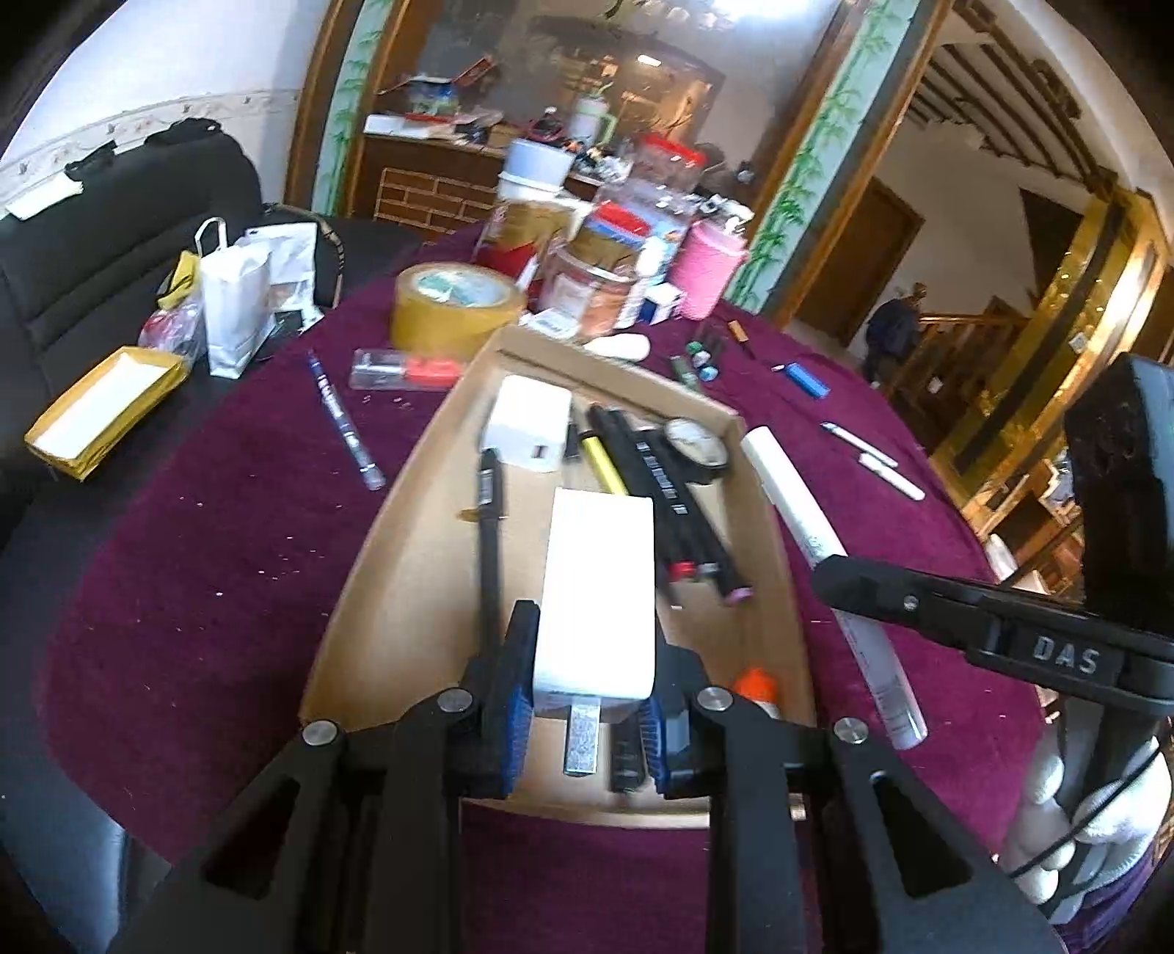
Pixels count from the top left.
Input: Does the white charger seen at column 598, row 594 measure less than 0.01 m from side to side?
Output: No.
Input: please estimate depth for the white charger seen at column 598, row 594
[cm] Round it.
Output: 9
